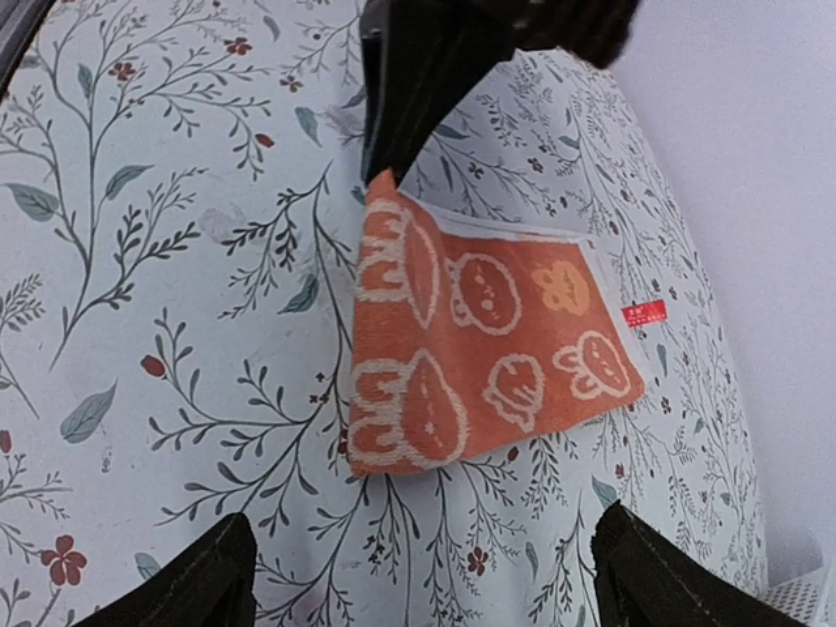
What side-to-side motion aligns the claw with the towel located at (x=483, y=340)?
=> right 1.3 in
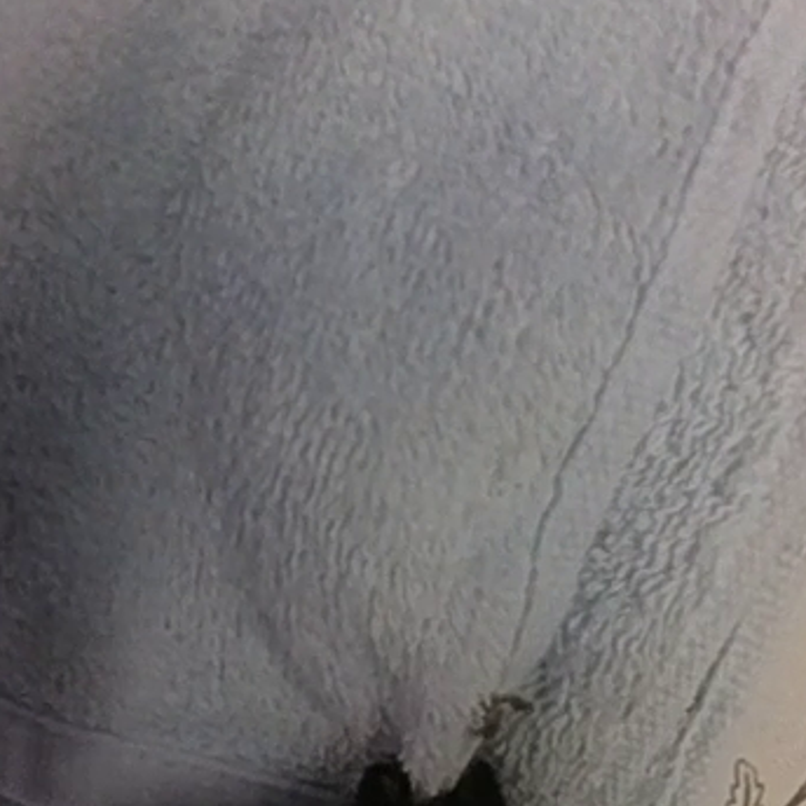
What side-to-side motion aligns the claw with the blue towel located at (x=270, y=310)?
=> left 0.8 in
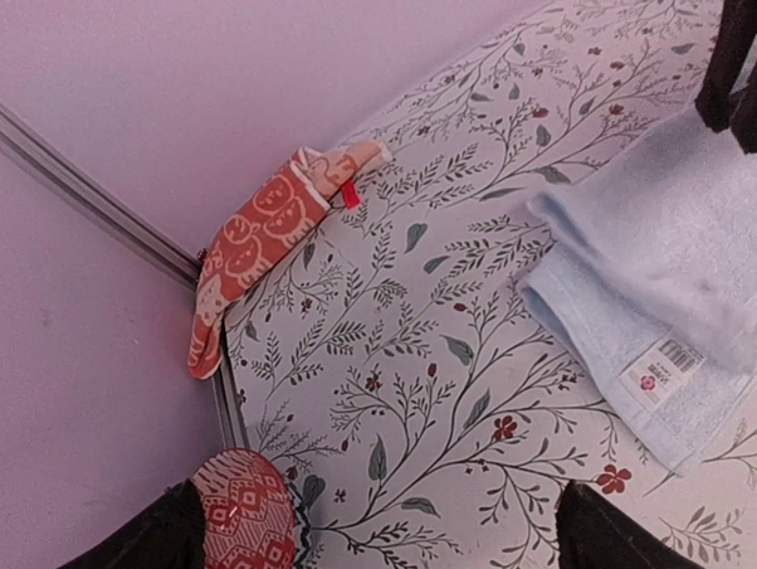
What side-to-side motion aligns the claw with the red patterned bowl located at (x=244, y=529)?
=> left 3.0 in
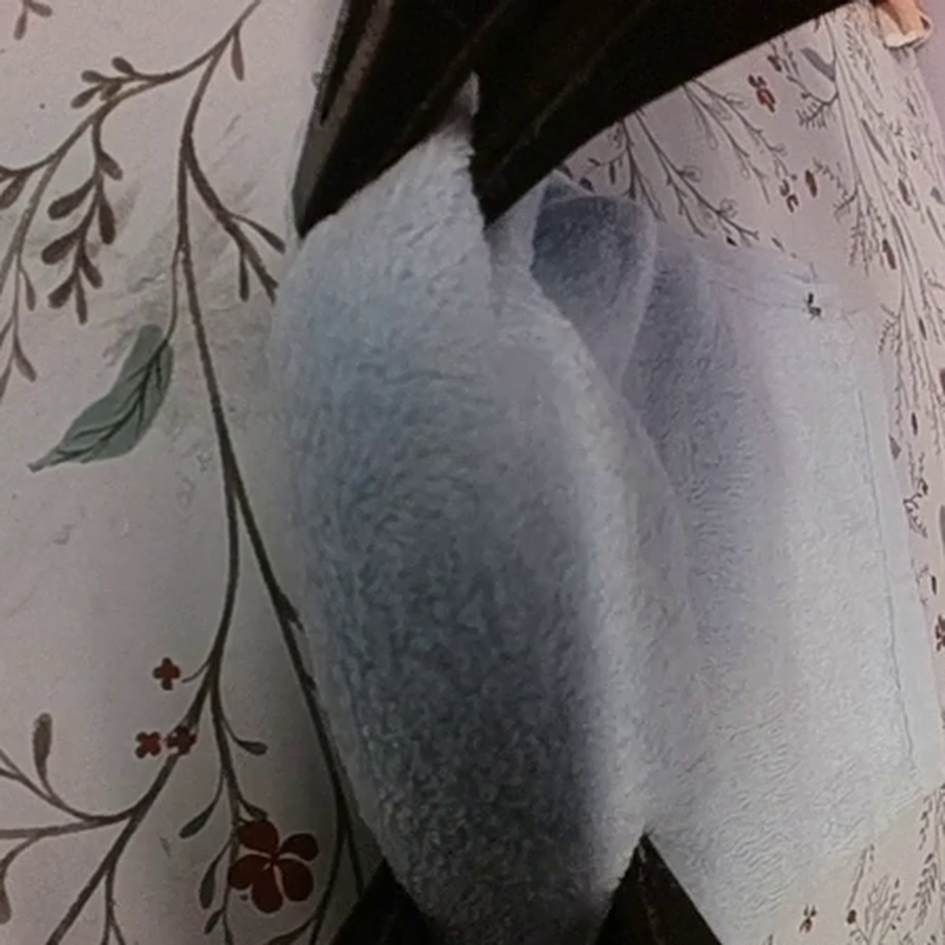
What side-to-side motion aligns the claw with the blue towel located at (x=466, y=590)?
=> left 0.2 in
